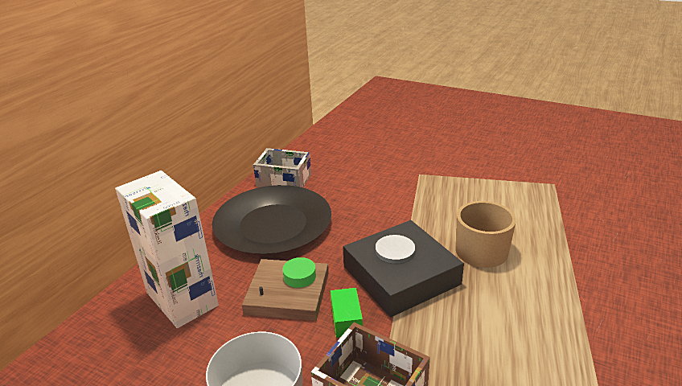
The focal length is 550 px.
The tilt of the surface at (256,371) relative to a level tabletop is 0°.
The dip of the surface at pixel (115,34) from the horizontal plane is 90°.
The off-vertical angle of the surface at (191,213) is 0°.
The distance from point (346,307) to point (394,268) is 77 mm.
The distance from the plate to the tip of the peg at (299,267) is 14 mm.
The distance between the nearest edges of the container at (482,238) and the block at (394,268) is 29 mm.
